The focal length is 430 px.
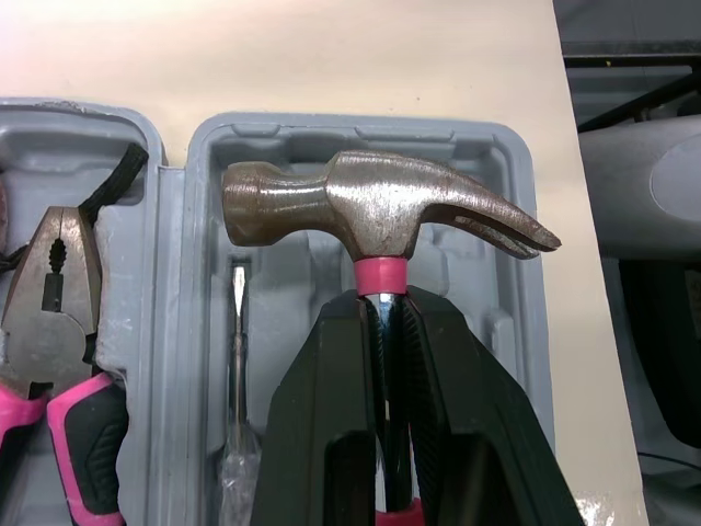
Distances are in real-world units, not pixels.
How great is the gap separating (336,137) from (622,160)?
236 millimetres

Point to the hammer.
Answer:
(378, 212)

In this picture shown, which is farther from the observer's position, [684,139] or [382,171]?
[684,139]

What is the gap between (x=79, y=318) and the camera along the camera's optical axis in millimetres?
141

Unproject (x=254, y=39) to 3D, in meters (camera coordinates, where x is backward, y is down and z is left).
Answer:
(-0.179, -0.094, 0.040)

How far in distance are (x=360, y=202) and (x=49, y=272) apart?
114 millimetres

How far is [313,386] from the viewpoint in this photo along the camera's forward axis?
2.62 inches

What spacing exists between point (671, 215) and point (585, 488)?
7.53 inches

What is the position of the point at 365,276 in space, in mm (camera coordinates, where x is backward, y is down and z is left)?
(-95, 3, -3)

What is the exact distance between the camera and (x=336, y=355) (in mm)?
71

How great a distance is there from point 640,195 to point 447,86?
18.1cm

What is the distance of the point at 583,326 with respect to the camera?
170mm

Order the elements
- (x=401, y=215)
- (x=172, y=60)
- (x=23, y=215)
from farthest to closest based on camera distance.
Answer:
(x=172, y=60)
(x=23, y=215)
(x=401, y=215)

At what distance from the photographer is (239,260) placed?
15.0 centimetres

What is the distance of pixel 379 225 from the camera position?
0.311ft

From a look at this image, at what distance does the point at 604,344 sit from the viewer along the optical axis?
0.558ft

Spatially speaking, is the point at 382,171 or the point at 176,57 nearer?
the point at 382,171

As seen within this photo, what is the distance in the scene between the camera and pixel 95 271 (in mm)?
144
